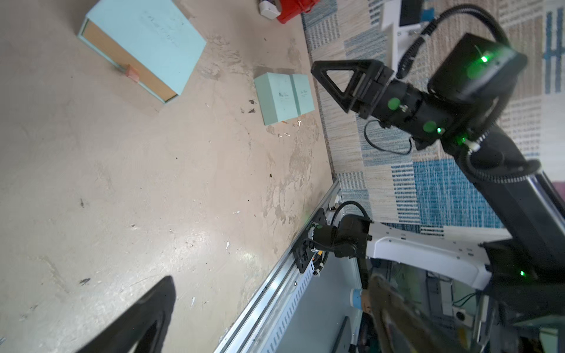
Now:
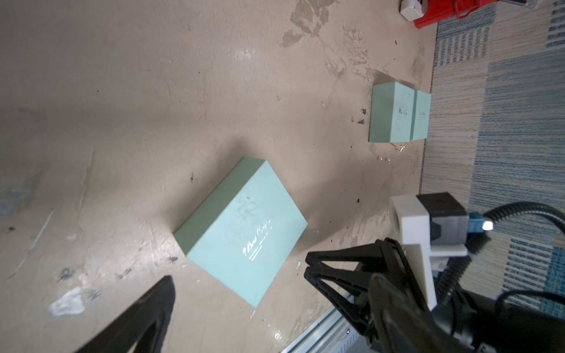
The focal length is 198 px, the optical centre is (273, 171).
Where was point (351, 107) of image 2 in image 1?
[237, 101]
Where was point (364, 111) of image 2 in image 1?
[252, 102]
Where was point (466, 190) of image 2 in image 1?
[357, 141]
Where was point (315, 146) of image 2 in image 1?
[210, 142]
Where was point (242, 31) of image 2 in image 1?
[96, 61]
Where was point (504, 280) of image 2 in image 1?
[395, 197]
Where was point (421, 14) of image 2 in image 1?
[278, 13]
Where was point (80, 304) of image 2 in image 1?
out of view
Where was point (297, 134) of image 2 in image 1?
[188, 136]
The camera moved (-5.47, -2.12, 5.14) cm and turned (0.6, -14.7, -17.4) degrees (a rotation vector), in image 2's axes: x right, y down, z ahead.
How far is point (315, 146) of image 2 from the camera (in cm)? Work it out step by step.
Same point in image 1: (210, 142)
Lens distortion: small
With the camera's turn undone = (210, 142) rotated by (-0.6, 14.7, 17.4) degrees = (273, 136)
Disparity in x = 273 - 315 = -42 px
Pixels from centre = 273 - 273 = 0 px
Depth = (focal length * move right - pixels from centre * move ahead) / disparity = (198 * (-5.47) - 0 * 5.14) / (-42) = (-1083.06 - 0) / (-42) = -1083.06 / (-42) = 25.8 cm
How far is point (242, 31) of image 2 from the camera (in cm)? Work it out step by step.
Same point in image 1: (96, 61)
Lens distortion: small, but non-square pixels can throw off triangulation
Depth by eye: about 17.5 cm
